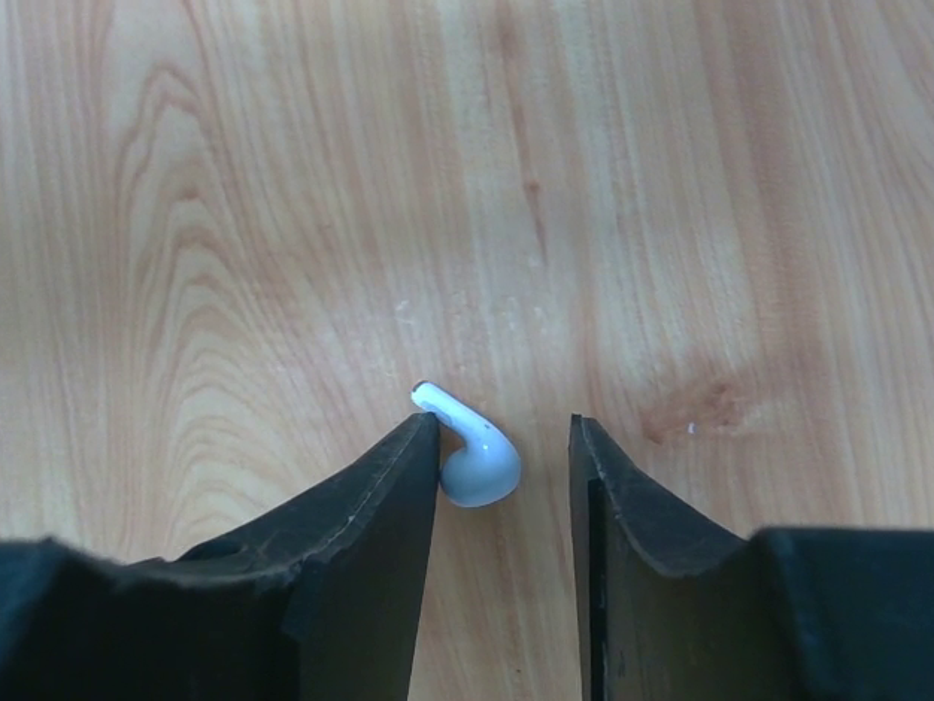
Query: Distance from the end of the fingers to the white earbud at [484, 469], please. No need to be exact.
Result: 1 cm
